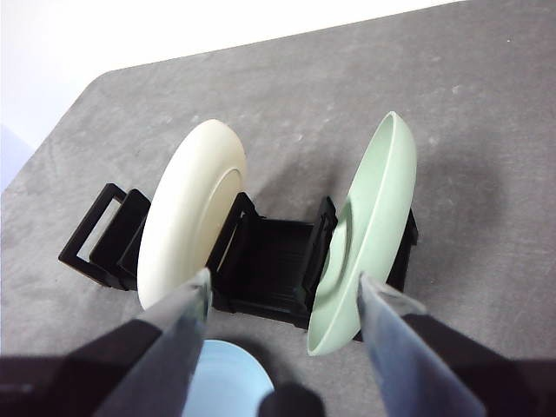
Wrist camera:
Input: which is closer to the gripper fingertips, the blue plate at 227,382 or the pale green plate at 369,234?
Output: pale green plate
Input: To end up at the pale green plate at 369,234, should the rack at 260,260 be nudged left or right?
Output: right
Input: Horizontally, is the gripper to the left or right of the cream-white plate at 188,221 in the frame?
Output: right
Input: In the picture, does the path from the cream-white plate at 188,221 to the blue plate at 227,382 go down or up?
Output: down
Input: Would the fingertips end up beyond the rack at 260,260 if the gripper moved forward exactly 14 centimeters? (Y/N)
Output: N
